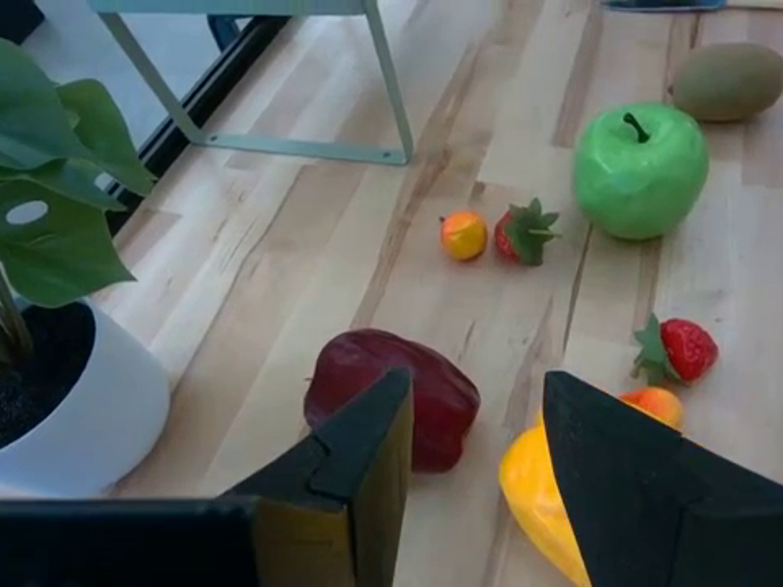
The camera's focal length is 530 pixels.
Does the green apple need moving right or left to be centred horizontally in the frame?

left

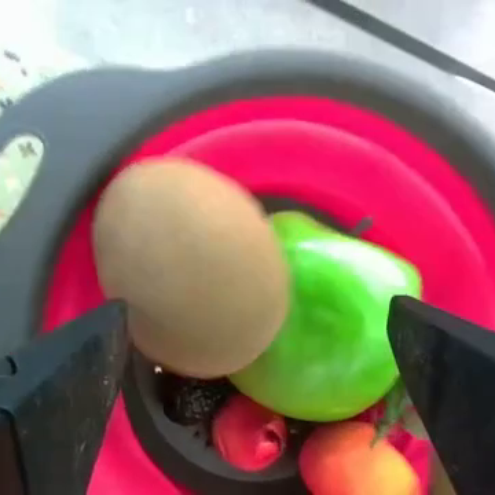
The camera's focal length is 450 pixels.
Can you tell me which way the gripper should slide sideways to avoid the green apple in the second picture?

left

